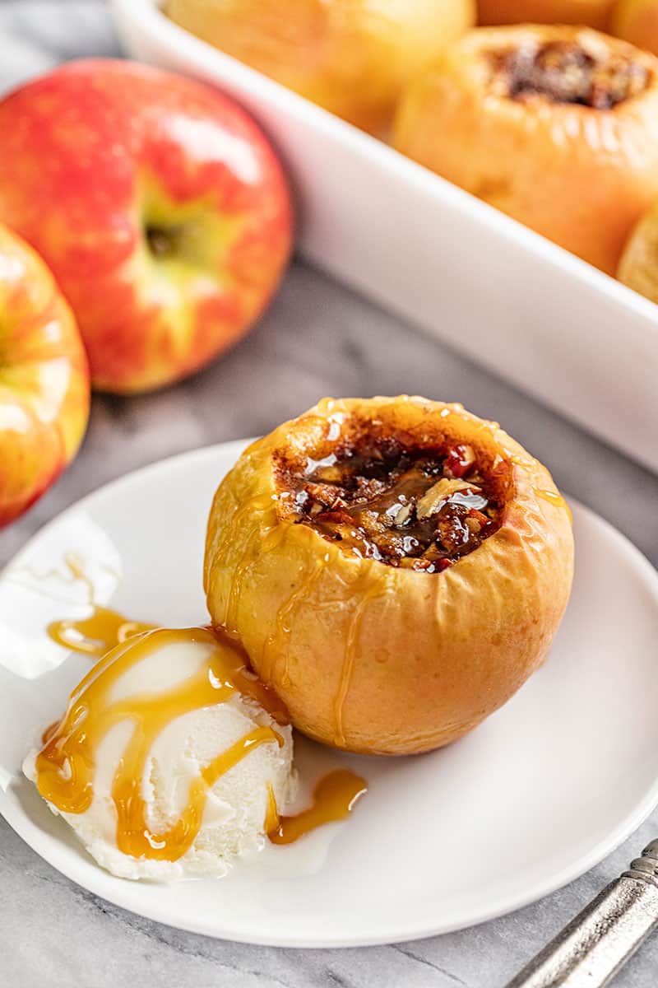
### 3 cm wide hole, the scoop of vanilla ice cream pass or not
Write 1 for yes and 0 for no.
0

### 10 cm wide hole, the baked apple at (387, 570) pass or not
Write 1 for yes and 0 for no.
1

